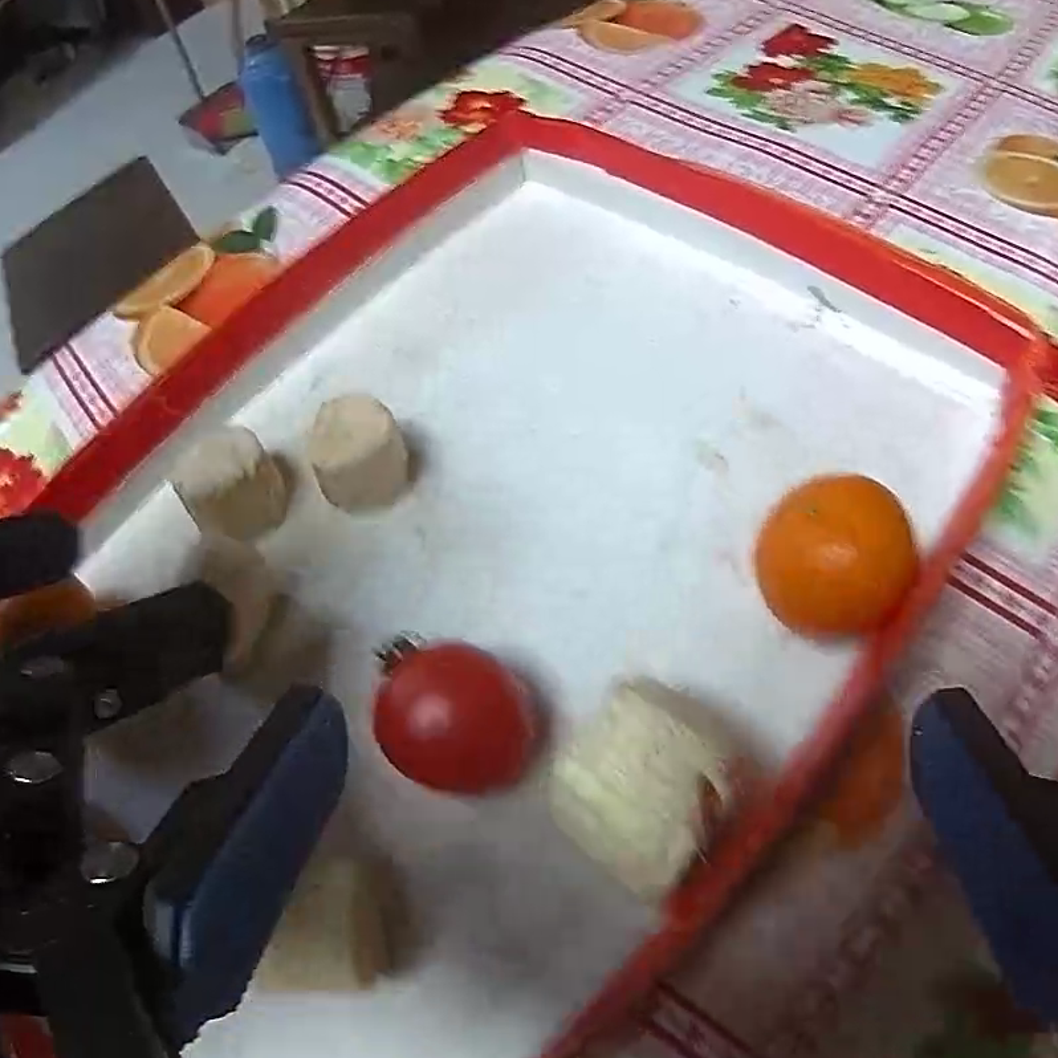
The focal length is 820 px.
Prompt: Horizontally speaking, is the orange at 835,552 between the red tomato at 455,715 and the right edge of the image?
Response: yes

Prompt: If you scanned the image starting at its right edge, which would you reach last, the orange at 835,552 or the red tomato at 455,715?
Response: the red tomato

